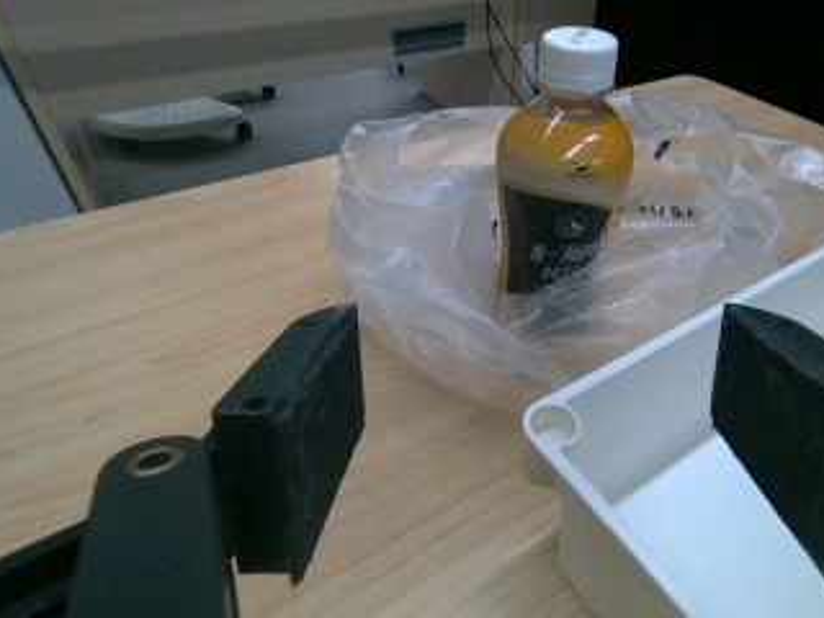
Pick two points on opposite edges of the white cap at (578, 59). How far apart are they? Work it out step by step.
Actual size ≈ 2.9 cm
Opposite edges: (539, 59), (616, 59)
Size in the image = 616 − 539 = 77 px
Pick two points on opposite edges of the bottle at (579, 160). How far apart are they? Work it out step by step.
Actual size ≈ 5.5 cm
Opposite edges: (498, 160), (632, 160)
Size in the image = 632 − 498 = 134 px
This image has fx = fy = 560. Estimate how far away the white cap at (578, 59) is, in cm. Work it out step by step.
Distance = focal length × actual size ÷ size in the image = 560 × 2.9 ÷ 77 = 21.1 cm
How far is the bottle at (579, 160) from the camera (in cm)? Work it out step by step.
Distance = focal length × actual size ÷ size in the image = 560 × 5.5 ÷ 134 = 23.0 cm
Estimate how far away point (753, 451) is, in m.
0.090
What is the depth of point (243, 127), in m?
1.804
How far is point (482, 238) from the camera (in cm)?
28.1
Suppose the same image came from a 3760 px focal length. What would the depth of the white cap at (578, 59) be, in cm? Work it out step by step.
Distance = focal length × actual size ÷ size in the image = 3760 × 2.9 ÷ 77 = 141.6 cm
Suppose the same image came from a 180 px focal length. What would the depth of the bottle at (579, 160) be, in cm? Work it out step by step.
Distance = focal length × actual size ÷ size in the image = 180 × 5.5 ÷ 134 = 7.4 cm
